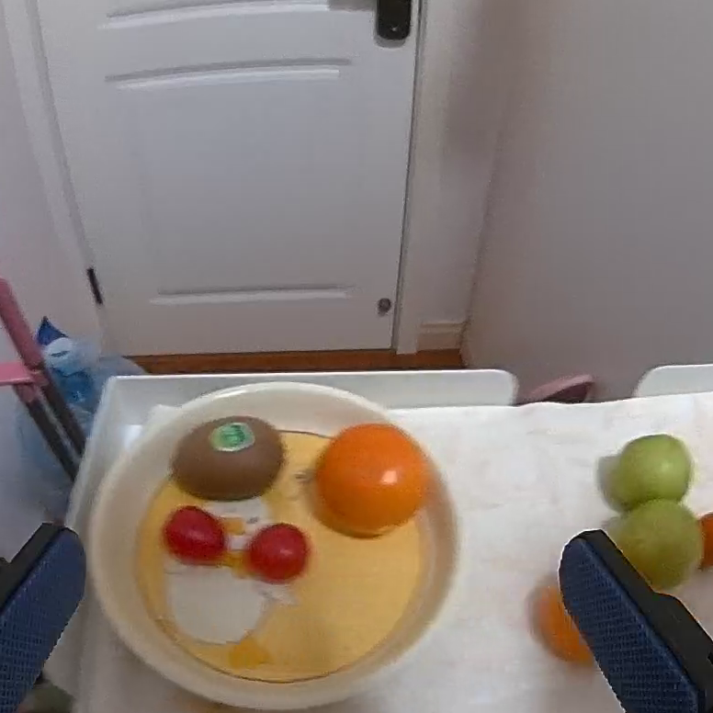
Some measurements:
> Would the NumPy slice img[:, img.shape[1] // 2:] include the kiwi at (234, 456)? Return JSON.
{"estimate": "no"}
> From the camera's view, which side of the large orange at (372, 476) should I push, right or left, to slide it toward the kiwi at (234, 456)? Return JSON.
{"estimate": "right"}
